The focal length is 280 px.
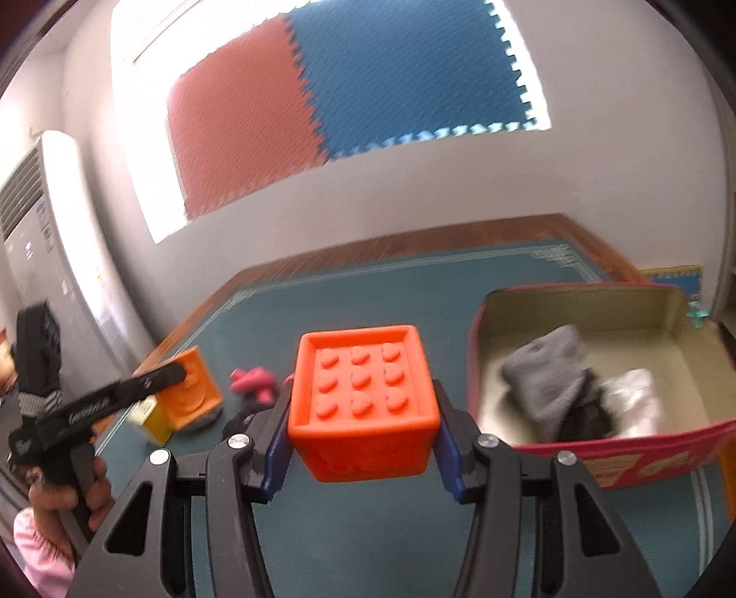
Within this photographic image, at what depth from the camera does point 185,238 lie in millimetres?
881

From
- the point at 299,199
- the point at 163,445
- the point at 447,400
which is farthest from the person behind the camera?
the point at 299,199

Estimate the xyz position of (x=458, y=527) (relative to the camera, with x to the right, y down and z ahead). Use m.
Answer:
(0.063, 0.139, 0.138)

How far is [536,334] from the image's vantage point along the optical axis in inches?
10.18

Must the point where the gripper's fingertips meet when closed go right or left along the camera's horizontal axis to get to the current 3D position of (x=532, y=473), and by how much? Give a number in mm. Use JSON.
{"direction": "right", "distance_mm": 50}

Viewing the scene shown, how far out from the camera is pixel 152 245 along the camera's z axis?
938 mm

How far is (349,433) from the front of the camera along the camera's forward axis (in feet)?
0.287

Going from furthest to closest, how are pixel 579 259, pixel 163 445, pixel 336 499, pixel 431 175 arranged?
pixel 431 175
pixel 579 259
pixel 163 445
pixel 336 499

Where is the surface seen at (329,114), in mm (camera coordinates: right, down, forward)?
(-87, -524, 604)

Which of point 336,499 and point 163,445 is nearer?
point 336,499

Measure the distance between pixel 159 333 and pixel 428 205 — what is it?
141.7cm

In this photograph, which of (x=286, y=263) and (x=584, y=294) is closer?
(x=584, y=294)

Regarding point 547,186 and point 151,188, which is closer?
point 547,186

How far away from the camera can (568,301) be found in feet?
0.754

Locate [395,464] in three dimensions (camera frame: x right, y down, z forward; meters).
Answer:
(0.014, 0.061, 0.103)

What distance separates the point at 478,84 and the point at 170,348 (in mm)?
937

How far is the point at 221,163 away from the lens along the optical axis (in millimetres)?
723

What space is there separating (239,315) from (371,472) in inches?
19.67

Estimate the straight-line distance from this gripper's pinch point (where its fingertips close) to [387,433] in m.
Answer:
0.042

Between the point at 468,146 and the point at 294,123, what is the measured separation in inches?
18.11

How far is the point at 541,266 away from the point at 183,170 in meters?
1.078

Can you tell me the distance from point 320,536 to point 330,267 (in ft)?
1.764

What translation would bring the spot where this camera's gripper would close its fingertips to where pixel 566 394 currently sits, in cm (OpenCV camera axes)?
(13.0, 1.5, 1.2)

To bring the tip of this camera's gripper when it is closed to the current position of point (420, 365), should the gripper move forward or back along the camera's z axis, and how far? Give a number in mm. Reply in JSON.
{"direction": "back", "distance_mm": 22}

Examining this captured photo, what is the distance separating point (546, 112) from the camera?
444 millimetres

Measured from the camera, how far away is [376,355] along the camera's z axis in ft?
0.383

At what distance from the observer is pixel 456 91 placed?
496 millimetres
